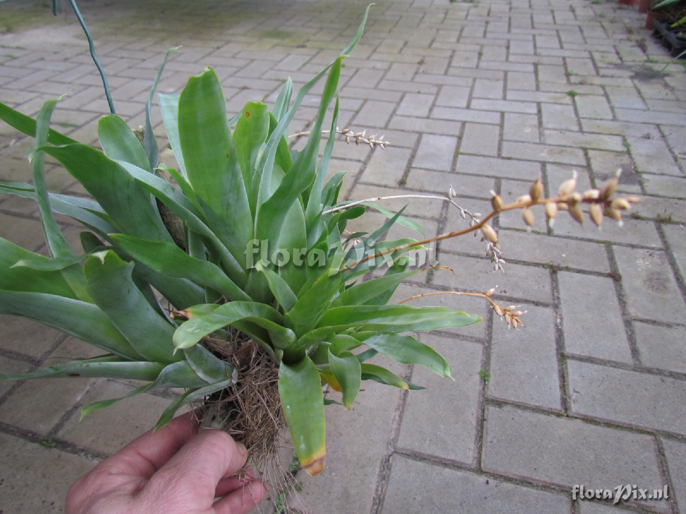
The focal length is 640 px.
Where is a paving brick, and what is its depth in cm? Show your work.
Pixel: (567, 450)
Opposite edges: (485, 436), (658, 466)
Span in the image = sqrt((658 - 485)^2 + (466 - 436)^2) = 176 px
Actual span ≈ 19.5 cm
Depth = focal length * actual span / span in the image = 640 * 19.5 / 176 = 70.9 cm
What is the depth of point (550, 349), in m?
0.834
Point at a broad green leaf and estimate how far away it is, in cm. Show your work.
Pixel: (395, 318)
Opposite edges: (322, 318), (480, 318)
Span in the image = 480 - 322 = 158 px
Actual span ≈ 11.9 cm
Depth = focal length * actual span / span in the image = 640 * 11.9 / 158 = 48.2 cm
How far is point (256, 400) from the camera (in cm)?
51.5
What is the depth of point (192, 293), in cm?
50.4
